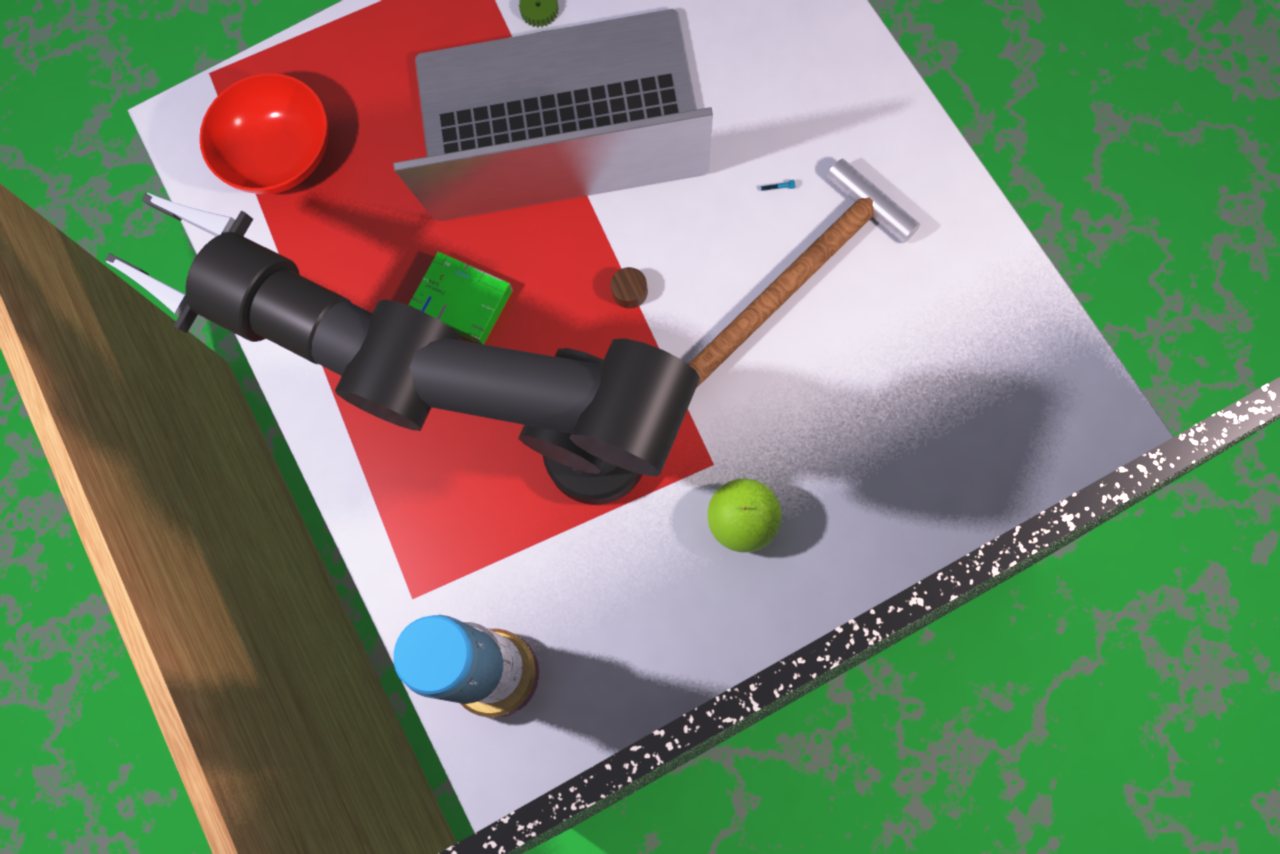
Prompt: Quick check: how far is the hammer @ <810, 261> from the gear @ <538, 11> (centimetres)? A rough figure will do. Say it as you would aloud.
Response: Forty-three centimetres.

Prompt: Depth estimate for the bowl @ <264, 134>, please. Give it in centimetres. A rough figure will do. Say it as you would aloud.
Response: One hundred thirty-eight centimetres.

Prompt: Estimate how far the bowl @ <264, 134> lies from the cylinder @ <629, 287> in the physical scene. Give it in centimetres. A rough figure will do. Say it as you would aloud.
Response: Forty-six centimetres.

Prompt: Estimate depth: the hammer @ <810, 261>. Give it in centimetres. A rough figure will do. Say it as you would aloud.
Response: One hundred twenty-eight centimetres.

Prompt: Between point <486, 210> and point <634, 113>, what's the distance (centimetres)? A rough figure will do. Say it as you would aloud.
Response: Twenty centimetres.

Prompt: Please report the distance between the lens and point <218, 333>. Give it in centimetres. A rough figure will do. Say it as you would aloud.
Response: Two hundred ten centimetres.

